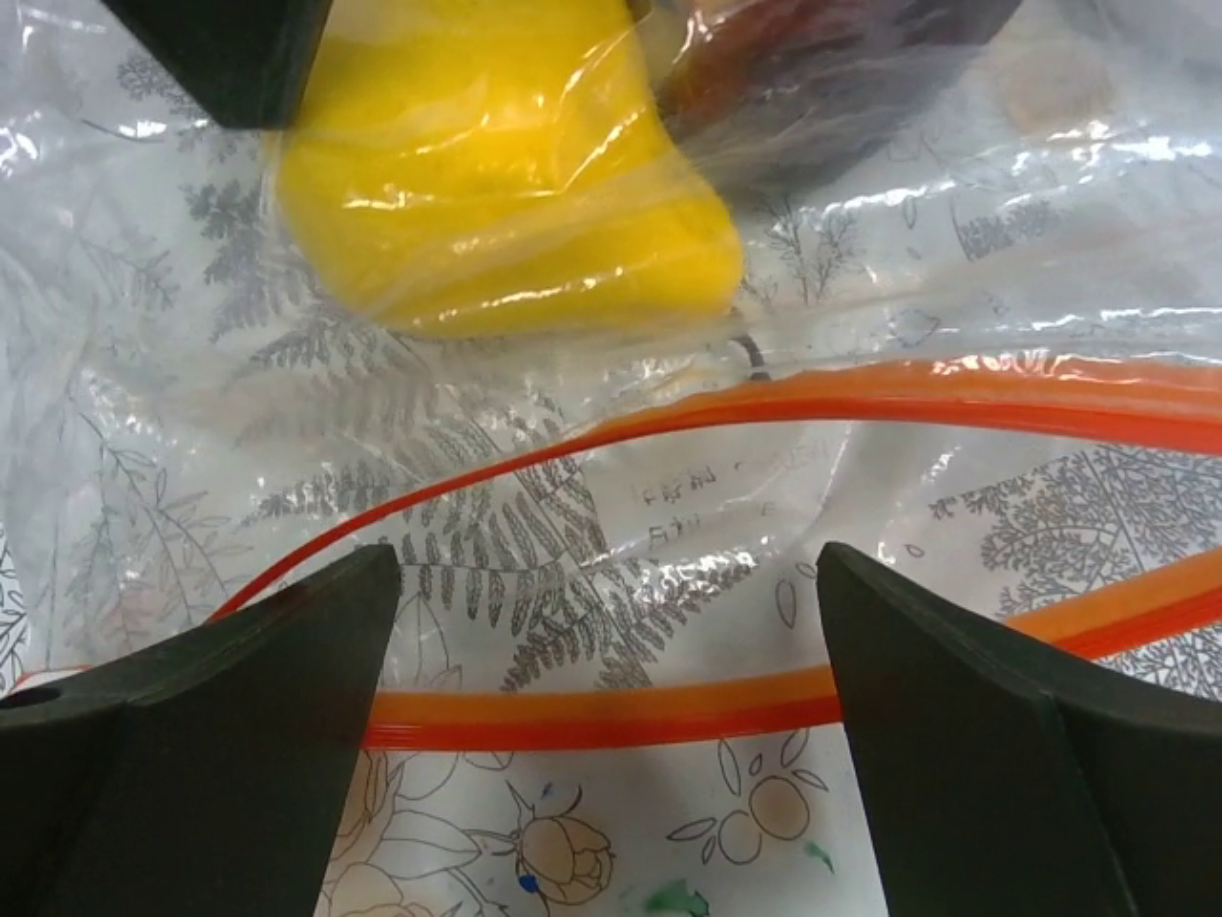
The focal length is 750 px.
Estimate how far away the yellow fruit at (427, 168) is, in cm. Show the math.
Physical size: about 7.7 cm
Opposite edges: (279, 168), (692, 168)
Apparent size = 692 - 279 = 413 px
Depth = focal length * physical size / apparent size = 750 * 7.7 / 413 = 14.0 cm
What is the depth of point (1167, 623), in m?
0.16
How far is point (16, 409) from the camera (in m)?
0.16
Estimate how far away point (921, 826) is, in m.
0.10
